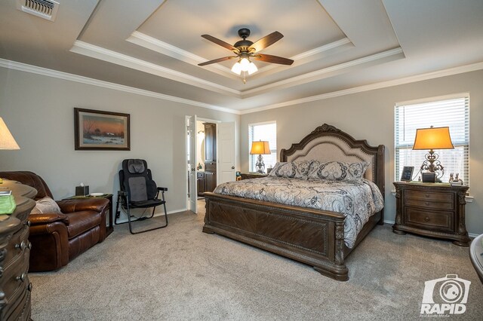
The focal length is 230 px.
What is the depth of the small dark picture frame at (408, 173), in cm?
368.0
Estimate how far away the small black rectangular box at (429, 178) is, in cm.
341.2
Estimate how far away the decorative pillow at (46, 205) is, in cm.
264.5
